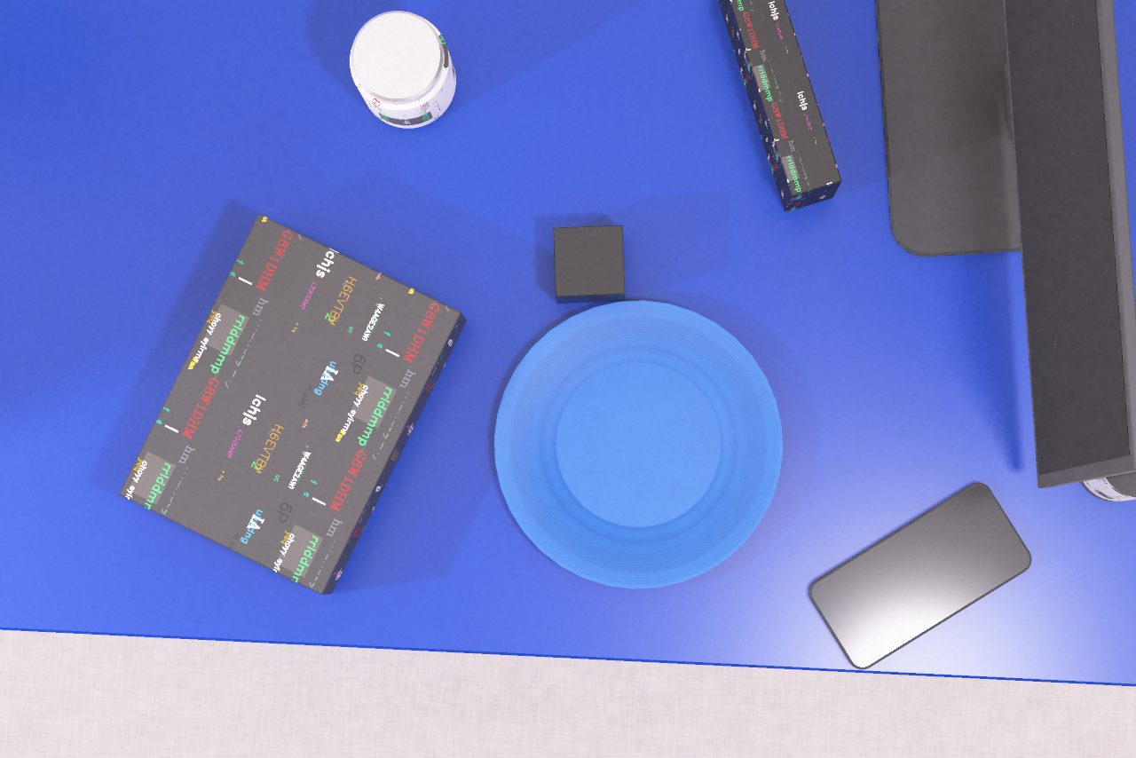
**From where this photo was taken, how far away is the plate at (638, 445)?
A: 10.7 feet
B: 6.4 feet
C: 18.0 feet**
B

**How far apart are the block at (588, 264) and the plate at (638, 445) in real space, point to point?
A: 0.3 feet
B: 0.5 feet
C: 0.9 feet
D: 0.1 feet**
B

**Compute the depth of the phone at (919, 576) in camera coordinates.
A: 4.0 feet
B: 6.3 feet**
B

**what is distance between the box at (294, 406) and the phone at (919, 576)
A: 2.8 feet
B: 1.5 feet**
B

**How far off is the surface at (780, 11) from whoever took this picture?
A: 1.4 feet
B: 6.2 feet
C: 2.9 feet
D: 0.7 feet**
B

